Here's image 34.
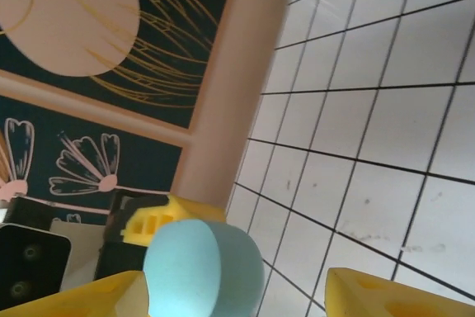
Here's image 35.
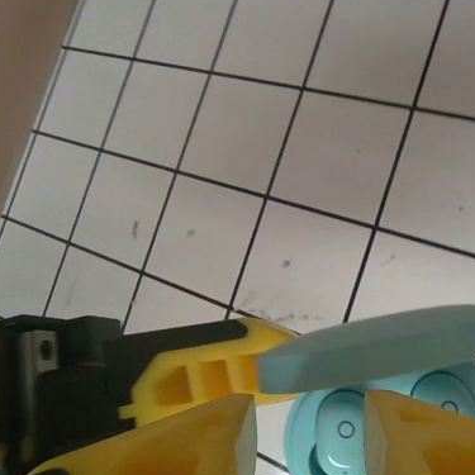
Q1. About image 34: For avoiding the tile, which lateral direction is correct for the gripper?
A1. Left

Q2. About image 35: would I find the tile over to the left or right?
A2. Right

